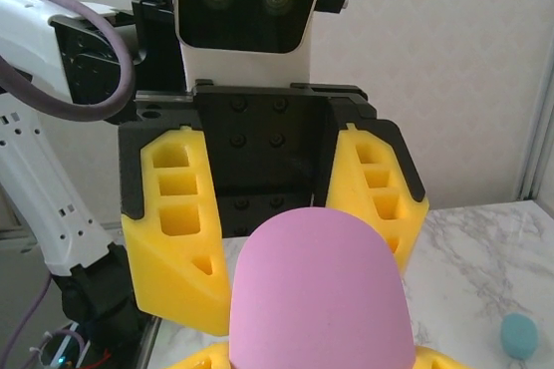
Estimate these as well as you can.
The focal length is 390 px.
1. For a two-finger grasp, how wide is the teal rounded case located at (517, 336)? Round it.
5 centimetres
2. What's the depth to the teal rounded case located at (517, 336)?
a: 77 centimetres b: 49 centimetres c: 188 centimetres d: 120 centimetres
b
